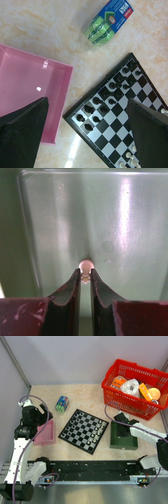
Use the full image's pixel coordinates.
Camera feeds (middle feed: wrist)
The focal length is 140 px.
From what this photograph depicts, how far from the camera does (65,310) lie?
0.045 metres

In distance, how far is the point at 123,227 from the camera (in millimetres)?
143

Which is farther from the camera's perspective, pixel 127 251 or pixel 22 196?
pixel 127 251

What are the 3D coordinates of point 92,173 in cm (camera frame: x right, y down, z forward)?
(0.8, -7.1, 12.3)

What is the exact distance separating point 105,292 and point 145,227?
93 millimetres

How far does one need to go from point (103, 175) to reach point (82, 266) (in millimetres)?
94

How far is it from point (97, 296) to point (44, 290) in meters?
0.123

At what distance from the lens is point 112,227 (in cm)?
14.4

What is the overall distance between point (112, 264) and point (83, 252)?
1.48 inches

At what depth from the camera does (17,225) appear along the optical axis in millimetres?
130

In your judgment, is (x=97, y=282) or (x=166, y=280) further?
(x=166, y=280)

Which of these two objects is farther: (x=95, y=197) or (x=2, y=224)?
(x=95, y=197)

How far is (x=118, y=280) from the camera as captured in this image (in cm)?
17.2

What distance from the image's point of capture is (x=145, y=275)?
167 millimetres

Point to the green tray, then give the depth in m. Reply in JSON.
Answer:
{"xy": [135, 220], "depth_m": 0.139}

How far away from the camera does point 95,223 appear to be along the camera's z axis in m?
0.142

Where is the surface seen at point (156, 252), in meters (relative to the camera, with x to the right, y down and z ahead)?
(0.083, 0.001, 0.154)

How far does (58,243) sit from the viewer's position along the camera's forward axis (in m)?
0.154
